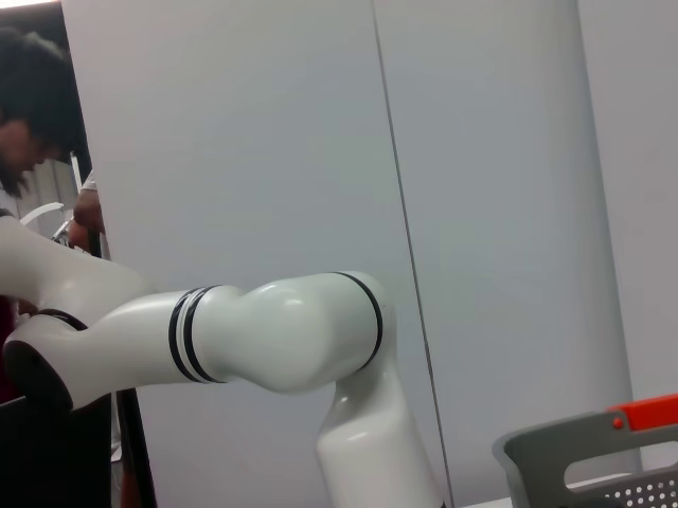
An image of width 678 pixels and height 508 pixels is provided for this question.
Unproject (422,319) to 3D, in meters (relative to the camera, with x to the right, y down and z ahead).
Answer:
(0.103, 0.083, 0.867)

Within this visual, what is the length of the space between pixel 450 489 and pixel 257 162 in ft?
1.689

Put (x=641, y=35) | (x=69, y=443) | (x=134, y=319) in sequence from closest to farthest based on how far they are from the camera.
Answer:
(x=134, y=319)
(x=641, y=35)
(x=69, y=443)

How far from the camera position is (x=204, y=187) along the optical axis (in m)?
0.852

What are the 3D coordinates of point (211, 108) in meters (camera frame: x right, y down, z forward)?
(-0.177, -0.197, 0.849)

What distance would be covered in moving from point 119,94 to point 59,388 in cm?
49.6

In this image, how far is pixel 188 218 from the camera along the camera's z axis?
85.3 centimetres

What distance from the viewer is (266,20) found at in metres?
0.846

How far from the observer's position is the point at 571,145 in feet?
2.806

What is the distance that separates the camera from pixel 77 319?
47.6 cm

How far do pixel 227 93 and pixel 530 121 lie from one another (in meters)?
0.401

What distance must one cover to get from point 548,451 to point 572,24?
0.576 meters

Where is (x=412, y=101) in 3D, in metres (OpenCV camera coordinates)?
(0.088, -0.207, 0.850)

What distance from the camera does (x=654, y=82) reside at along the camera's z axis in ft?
2.450

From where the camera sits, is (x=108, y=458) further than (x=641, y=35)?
Yes

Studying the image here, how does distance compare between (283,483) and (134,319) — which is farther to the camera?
(283,483)

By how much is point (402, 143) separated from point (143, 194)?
0.349 meters

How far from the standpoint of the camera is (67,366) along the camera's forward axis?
1.532 ft

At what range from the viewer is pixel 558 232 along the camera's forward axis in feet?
2.825

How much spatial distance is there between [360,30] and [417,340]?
419 mm

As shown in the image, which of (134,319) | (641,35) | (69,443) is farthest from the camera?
(69,443)

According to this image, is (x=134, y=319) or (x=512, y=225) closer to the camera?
(x=134, y=319)

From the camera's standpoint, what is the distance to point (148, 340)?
438 mm
